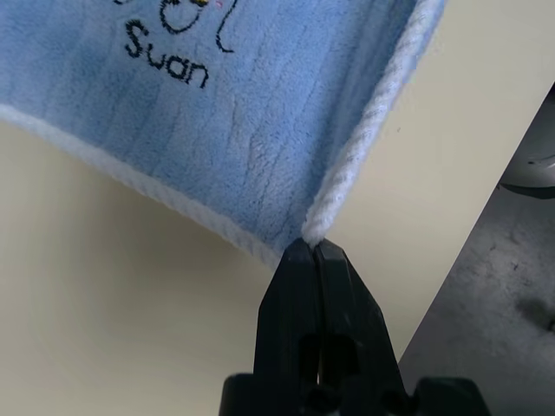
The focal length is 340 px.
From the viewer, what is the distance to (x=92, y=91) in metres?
0.138

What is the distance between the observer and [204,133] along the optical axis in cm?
14.5

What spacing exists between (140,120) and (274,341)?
10.9 cm

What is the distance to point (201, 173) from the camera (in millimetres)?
147

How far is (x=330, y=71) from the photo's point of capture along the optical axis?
14.8 cm

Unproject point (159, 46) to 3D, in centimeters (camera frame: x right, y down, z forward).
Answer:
(-4.9, -6.8, 14.0)

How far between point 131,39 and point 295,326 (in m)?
0.131

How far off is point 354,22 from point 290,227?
0.306ft

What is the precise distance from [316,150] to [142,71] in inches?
3.13

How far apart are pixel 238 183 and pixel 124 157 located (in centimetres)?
4.9

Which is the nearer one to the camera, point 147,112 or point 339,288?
point 339,288

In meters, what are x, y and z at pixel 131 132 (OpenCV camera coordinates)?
(-0.061, -0.033, 0.142)

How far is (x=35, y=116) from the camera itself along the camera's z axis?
13.8 centimetres

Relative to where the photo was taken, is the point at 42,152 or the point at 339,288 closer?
the point at 339,288

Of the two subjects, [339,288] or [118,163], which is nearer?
[339,288]

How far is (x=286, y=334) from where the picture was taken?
3.04 inches

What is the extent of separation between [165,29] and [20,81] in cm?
6.1

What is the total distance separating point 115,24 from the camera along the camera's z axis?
0.450ft

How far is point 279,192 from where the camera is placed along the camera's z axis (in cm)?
14.9

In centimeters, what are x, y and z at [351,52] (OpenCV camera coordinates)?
(3.2, -6.9, 14.8)

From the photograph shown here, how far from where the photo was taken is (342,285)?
9.1 centimetres
